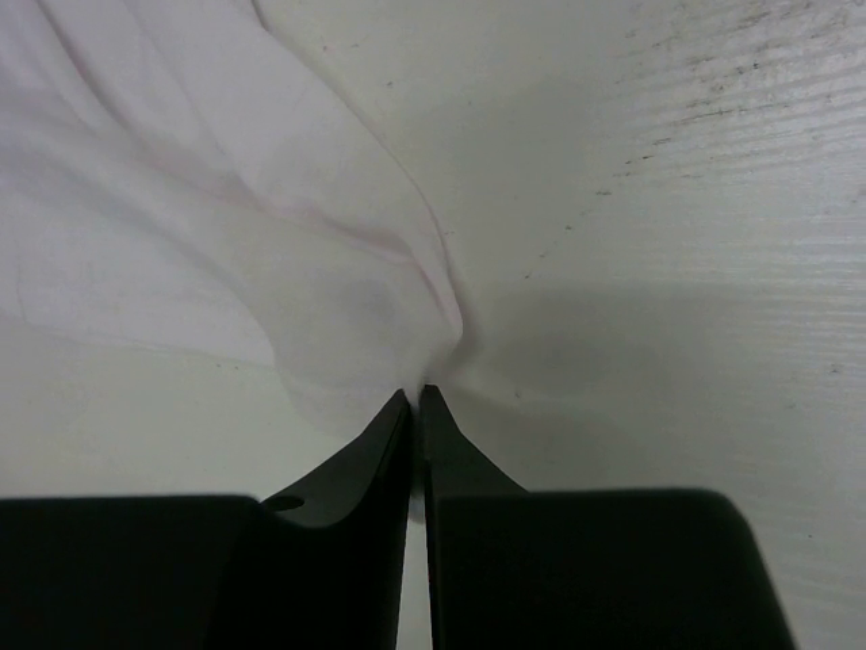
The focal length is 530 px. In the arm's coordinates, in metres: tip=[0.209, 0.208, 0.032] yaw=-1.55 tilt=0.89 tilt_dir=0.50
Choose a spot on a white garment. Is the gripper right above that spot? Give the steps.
White garment: at (199, 202)
Spot straight below the gripper: (443, 388)
Offset right in the image ≈ -0.097 m
Offset up in the image ≈ 0.062 m
Image right, in the arm's axes = (cos(yaw), sin(yaw)) = (cos(-1.55), sin(-1.55)) = (0.021, -1.000)
Image up, in the arm's axes = (-sin(yaw), cos(yaw)) = (1.000, 0.021)
Move = offset right * image right + offset up * image up = -0.097 * (0.021, -1.000) + 0.062 * (1.000, 0.021) = (0.060, 0.098) m
New position = tip + move = (0.209, 0.208) + (0.060, 0.098) = (0.269, 0.306) m
Distance to move = sqrt(0.060^2 + 0.098^2) = 0.115 m
Lined up (within 0.02 m)? 0.115 >= 0.02, so no
